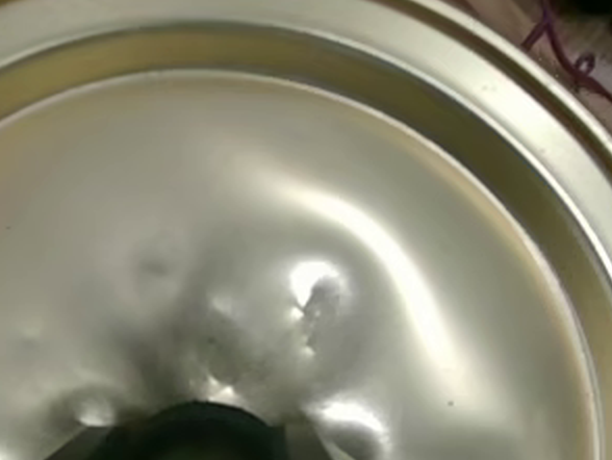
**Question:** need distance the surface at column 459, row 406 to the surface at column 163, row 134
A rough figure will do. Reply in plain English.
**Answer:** About 3 inches, straight-line.

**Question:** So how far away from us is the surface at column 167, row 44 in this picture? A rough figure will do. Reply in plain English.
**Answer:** Somewhere near 5 inches.

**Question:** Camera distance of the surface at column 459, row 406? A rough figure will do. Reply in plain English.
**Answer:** The camera is 6 inches from the surface at column 459, row 406.

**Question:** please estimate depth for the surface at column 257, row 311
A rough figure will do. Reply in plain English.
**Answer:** I'd estimate 6 inches.

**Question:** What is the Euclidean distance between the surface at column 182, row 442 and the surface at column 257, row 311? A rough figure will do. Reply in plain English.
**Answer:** My estimate is 1 inch.

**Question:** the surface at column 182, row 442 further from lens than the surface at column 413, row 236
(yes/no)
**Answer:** No

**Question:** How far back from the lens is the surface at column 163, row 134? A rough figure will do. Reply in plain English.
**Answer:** About 5 inches.

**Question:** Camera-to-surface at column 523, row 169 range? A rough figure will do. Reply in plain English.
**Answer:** I'd estimate 5 inches.

